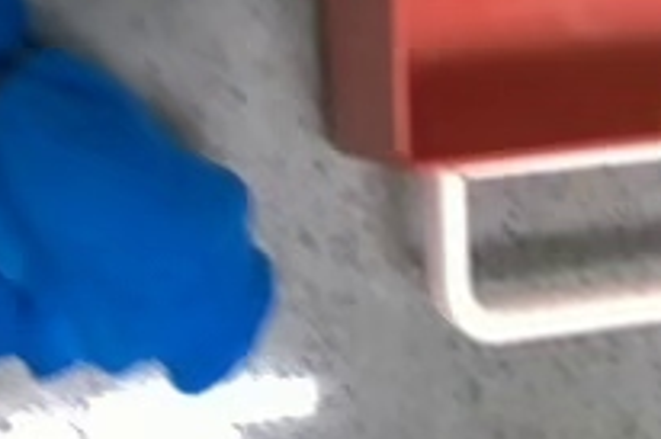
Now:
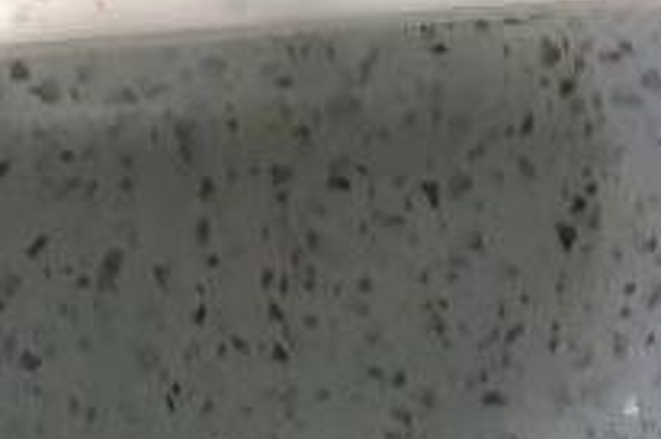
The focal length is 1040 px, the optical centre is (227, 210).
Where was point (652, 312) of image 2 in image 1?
out of view
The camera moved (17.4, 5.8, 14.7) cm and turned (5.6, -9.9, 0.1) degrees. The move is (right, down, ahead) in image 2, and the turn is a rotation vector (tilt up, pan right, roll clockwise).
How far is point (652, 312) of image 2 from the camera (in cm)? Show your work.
In image 1: out of view, so can't triangulate
Depth ≈ 16.0 cm
